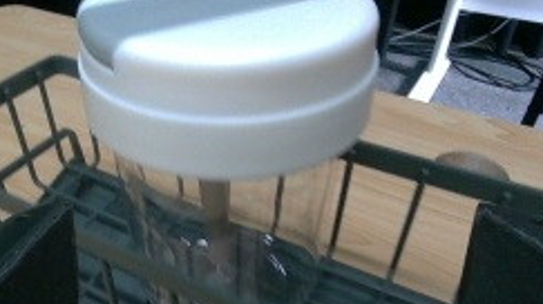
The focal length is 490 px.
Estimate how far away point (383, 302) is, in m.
0.208
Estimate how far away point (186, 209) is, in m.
0.130
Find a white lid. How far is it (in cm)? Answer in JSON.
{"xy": [233, 45], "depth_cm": 10.5}
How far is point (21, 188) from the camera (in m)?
0.324
